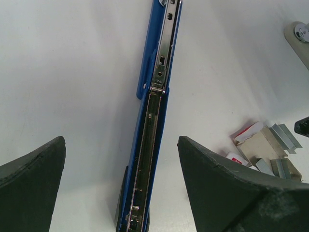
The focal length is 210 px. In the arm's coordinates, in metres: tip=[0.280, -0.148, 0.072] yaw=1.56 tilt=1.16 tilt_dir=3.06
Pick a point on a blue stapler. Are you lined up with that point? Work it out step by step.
Blue stapler: pixel (149, 130)
Going straight down, the gripper lands at: (112, 151)
Offset right in the picture ≈ 0.031 m
Offset up in the picture ≈ 0.017 m
Picture right, in the arm's axes = (cos(yaw), sin(yaw)) = (cos(1.56), sin(1.56)) = (0.011, 1.000)
Picture up, in the arm's axes = (-sin(yaw), cos(yaw)) = (-1.000, 0.011)
Move = offset right × picture right + offset up × picture up = 0.031 × (0.011, 1.000) + 0.017 × (-1.000, 0.011) = (-0.017, 0.031) m
New position = tip + move = (0.280, -0.148) + (-0.017, 0.031) = (0.263, -0.117) m
Length of the move = √((-0.017)² + 0.031²) = 0.035 m
Lined up (within 0.02 m)? 0.035 ≥ 0.02, so no
